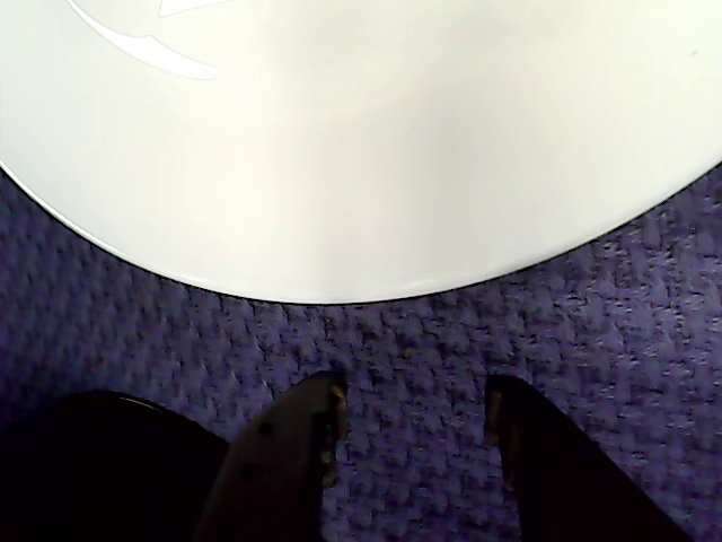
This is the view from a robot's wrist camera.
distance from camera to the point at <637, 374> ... 5.0 inches
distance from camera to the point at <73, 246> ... 5.8 inches
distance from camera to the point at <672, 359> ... 4.9 inches
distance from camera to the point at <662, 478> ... 5.2 inches
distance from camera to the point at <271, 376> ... 5.7 inches
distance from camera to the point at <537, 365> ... 5.3 inches
